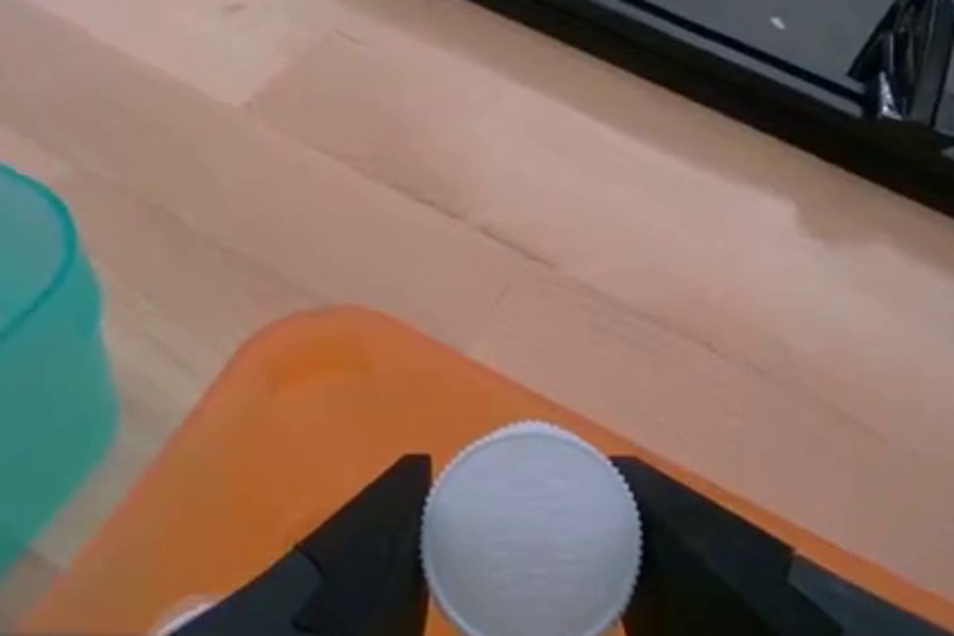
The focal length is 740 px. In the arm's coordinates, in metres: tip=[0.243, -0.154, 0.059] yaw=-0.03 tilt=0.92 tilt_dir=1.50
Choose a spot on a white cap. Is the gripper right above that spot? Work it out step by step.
White cap: at (534, 523)
Going straight down, the gripper lands at: (518, 493)
Offset right in the image ≈ -0.003 m
Offset up in the image ≈ -0.013 m
Image right, in the arm's axes = (cos(yaw), sin(yaw)) = (cos(-0.03), sin(-0.03)) = (1.000, -0.030)
Image up, in the arm's axes = (-sin(yaw), cos(yaw)) = (0.030, 1.000)
Move = offset right * image right + offset up * image up = -0.003 * (1.000, -0.030) + (-0.013) * (0.030, 1.000) = (-0.003, -0.013) m
Target = tip + move = (0.243, -0.154) + (-0.003, -0.013) = (0.240, -0.167) m
Distance to move = sqrt((-0.003)^2 + (-0.013)^2) = 0.013 m
Lined up (within 0.02 m)? 0.013 < 0.02, so yes
